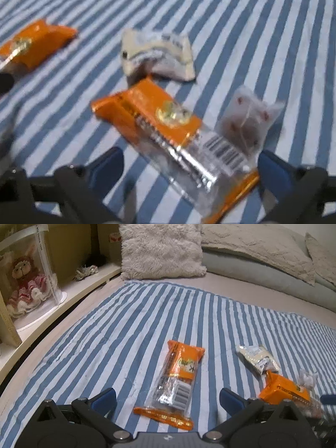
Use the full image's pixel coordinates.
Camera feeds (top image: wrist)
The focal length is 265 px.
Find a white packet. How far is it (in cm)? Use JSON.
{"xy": [159, 57], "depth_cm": 23.9}
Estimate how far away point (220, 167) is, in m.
0.161
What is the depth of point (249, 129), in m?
0.187
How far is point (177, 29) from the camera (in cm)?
28.8
